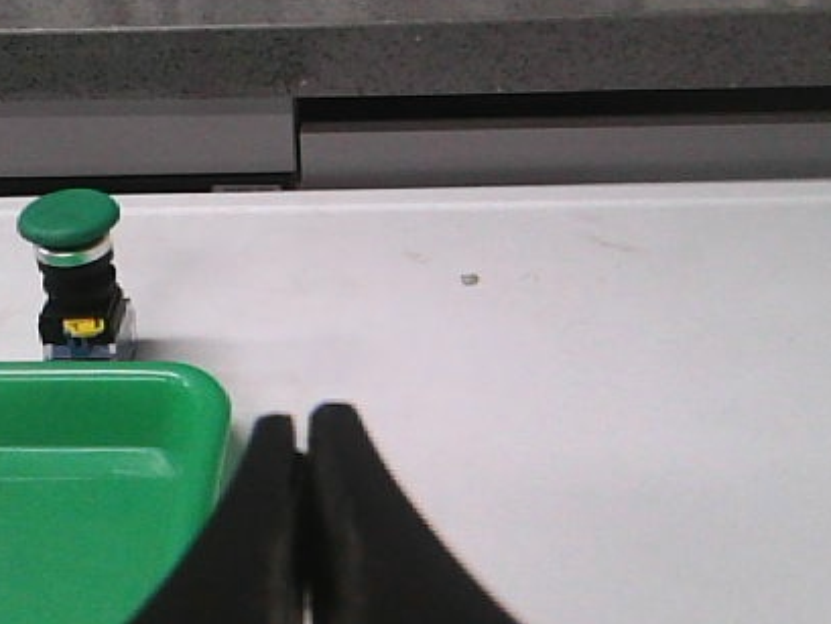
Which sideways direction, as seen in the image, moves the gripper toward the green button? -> left
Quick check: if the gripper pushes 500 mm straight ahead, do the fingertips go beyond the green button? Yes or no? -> yes
